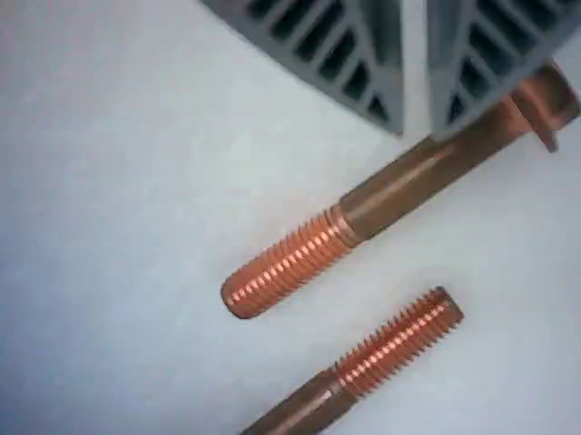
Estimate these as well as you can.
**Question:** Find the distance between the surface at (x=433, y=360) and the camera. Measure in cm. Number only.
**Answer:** 16.1

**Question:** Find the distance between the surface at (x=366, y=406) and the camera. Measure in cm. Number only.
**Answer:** 15.6

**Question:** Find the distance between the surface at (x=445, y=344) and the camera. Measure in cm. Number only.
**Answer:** 16.3

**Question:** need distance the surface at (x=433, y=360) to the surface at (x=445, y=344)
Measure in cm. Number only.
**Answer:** 0.8

